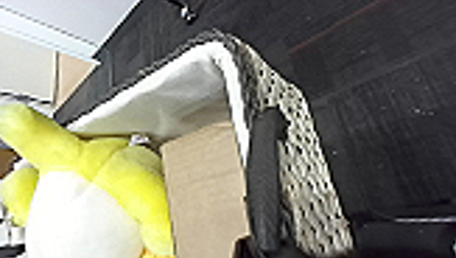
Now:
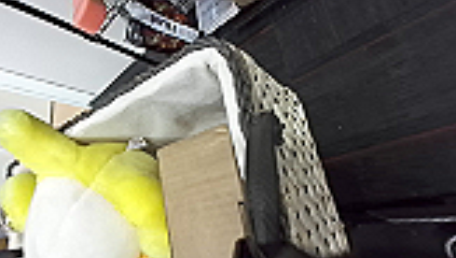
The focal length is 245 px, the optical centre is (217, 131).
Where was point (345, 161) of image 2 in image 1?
[351, 160]
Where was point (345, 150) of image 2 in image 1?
[351, 148]
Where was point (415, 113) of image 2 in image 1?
[424, 112]
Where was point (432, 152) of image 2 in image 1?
[441, 152]
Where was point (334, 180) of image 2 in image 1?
[340, 180]
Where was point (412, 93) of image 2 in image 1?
[421, 92]
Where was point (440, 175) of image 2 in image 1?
[449, 175]
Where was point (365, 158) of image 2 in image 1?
[371, 157]
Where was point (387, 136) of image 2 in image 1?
[395, 134]
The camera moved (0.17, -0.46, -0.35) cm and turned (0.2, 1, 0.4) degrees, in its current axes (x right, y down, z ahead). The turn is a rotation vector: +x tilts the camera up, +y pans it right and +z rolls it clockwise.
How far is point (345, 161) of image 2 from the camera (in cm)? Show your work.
Same point in image 1: (351, 160)
Lens distortion: small
Corrected for the turn = (351, 160) rotated by (-0.2, -1, -0.4) degrees = (346, 160)
Shift in x = 346 - 345 = 1 px, too small to triangulate
Depth by eye: about 80.0 cm
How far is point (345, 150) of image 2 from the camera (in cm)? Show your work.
Same point in image 1: (351, 148)
Lens distortion: small
Corrected for the turn = (351, 148) rotated by (-0.2, -1, -0.4) degrees = (346, 148)
Shift in y = 148 - 150 = -2 px, too small to triangulate
Depth by eye: about 80.5 cm
